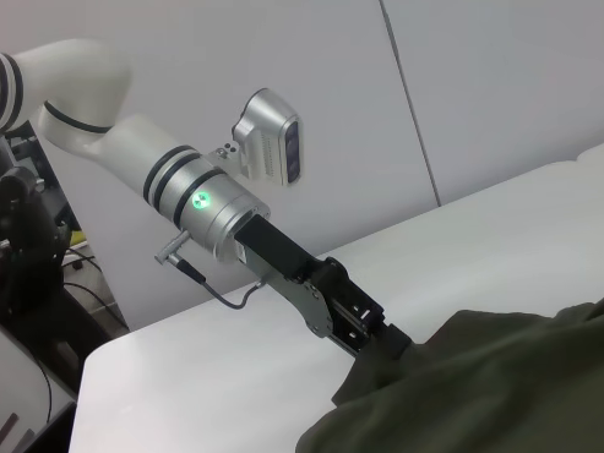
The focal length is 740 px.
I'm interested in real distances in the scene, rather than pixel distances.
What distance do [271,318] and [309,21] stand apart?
1.059 feet

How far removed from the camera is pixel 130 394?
2.294ft

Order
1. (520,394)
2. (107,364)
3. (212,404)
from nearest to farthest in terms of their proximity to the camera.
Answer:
(520,394) → (212,404) → (107,364)

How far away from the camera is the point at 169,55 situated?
79.4 cm

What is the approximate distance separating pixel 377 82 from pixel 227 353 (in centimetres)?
34.8

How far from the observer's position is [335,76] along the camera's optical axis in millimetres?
827

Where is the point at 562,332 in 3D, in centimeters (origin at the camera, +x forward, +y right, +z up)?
(50.6, 17.8, -7.2)

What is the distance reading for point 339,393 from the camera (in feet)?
1.85

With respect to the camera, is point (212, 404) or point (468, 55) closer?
point (212, 404)

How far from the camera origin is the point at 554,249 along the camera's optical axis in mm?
665

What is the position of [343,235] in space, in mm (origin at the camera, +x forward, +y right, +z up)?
(886, 50, -11)

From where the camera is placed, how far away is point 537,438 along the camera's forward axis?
0.43 meters

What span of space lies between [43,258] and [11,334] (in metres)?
0.33

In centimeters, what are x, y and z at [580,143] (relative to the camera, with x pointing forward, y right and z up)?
(89.4, 33.6, 10.0)

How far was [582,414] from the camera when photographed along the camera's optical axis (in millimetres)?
439

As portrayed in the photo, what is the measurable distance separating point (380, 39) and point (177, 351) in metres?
0.40

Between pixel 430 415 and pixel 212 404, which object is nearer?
pixel 430 415

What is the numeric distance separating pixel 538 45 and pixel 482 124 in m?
0.11

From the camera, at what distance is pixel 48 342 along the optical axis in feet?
6.95

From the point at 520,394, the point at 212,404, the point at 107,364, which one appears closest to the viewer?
the point at 520,394

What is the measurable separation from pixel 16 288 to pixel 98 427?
146.0cm

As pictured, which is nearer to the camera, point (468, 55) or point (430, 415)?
point (430, 415)

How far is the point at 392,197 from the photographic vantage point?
34.66 inches
